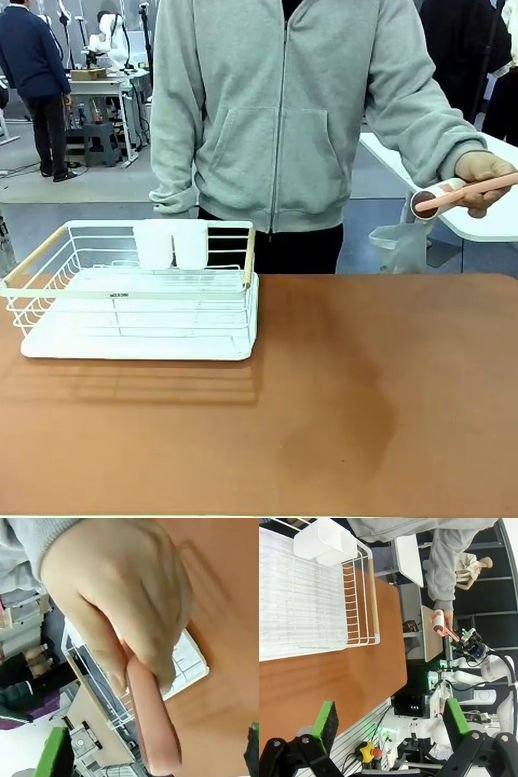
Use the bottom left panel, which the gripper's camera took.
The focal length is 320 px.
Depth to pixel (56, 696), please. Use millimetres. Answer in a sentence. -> Pixel (56, 696) sits 4471 millimetres from the camera.
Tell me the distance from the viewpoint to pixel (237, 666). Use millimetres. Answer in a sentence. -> Measured from the camera, pixel (237, 666) is 589 millimetres away.
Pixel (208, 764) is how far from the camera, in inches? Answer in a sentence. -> Along the camera's viewing axis, pixel (208, 764) is 33.6 inches out.
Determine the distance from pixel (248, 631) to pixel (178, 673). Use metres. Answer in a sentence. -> As the crow flies, pixel (248, 631) to pixel (178, 673) is 0.277 metres.
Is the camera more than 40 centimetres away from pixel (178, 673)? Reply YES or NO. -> YES
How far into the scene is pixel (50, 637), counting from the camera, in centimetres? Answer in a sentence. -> The depth of pixel (50, 637) is 519.2 centimetres.
